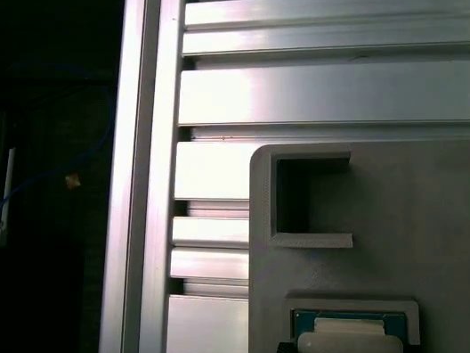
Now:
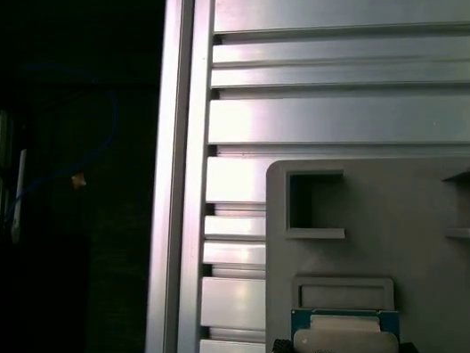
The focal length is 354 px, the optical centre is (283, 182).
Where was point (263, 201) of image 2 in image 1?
[246, 197]
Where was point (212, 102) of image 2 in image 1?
[183, 73]
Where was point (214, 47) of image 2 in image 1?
[188, 6]
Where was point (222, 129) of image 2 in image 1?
[197, 107]
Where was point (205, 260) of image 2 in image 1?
[173, 273]
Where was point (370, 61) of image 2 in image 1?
[384, 20]
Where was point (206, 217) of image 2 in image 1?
[176, 219]
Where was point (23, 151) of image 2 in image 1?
[12, 149]
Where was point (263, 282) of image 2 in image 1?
[246, 302]
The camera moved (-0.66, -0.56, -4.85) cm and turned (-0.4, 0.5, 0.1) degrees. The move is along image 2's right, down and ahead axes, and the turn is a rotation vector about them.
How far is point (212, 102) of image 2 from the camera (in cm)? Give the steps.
In image 1: (183, 73)
Lens distortion: small
With the camera's turn undone = (183, 73) rotated by (0.4, -0.5, -0.1) degrees = (179, 70)
Parallax in x = 179 - 212 = -33 px
Pixels from centre = 179 - 283 = -104 px
Depth = (focal length * move right - pixels from centre * move ahead) / parallax = (354 * (-0.66) - (-104) * (-4.85)) / (-33) = (-233.64 - 504.4) / (-33) = -738.04 / (-33) = 22.4 cm
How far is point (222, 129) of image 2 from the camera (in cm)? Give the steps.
In image 1: (197, 107)
Lens distortion: small
With the camera's turn undone = (197, 107) rotated by (0.4, -0.5, -0.1) degrees = (193, 104)
Parallax in x = 193 - 222 = -29 px
Pixels from centre = 193 - 283 = -90 px
Depth = (focal length * move right - pixels from centre * move ahead) / parallax = (354 * (-0.66) - (-90) * (-4.85)) / (-29) = (-233.64 - 436.5) / (-29) = -670.14 / (-29) = 23.1 cm
